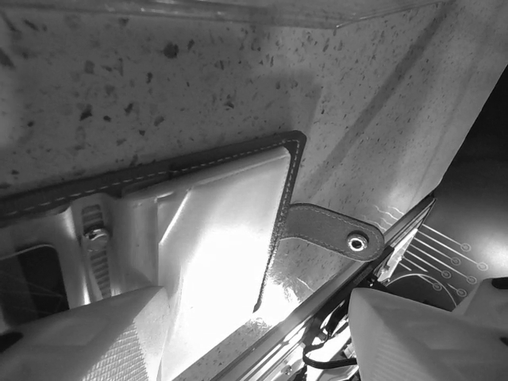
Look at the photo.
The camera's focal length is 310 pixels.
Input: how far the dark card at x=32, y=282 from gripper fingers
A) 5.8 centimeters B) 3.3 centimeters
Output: A
